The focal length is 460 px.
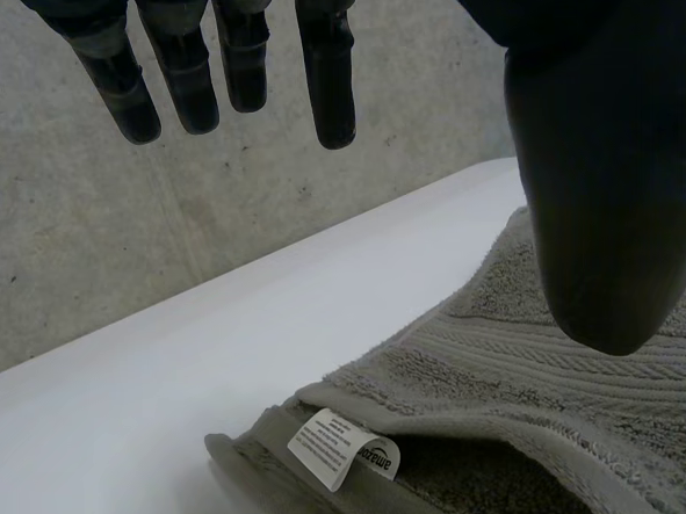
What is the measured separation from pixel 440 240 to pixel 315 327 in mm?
213

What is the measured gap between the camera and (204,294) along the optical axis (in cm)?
61.0

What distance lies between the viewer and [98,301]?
23.46 inches

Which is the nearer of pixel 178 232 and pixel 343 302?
pixel 343 302

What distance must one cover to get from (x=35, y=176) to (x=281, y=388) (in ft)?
1.48

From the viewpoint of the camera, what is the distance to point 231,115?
680mm

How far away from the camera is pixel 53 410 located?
382 millimetres

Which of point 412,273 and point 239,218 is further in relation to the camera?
point 239,218

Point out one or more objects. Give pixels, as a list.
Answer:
- white label (345, 448)

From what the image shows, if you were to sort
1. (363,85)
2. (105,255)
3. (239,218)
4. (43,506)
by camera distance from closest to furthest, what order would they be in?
1. (43,506)
2. (105,255)
3. (239,218)
4. (363,85)

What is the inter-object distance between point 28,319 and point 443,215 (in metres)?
0.56

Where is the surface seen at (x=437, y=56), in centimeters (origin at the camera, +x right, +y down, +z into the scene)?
(18.7, -40.0, 90.3)

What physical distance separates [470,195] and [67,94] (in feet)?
1.91

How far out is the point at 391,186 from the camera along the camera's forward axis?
2.830 feet

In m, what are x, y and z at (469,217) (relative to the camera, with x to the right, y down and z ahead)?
(0.164, -0.051, 0.594)

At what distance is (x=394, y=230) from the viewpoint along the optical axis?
0.64m

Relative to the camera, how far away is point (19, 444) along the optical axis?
340 millimetres

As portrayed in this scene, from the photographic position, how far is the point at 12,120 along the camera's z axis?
1.739ft
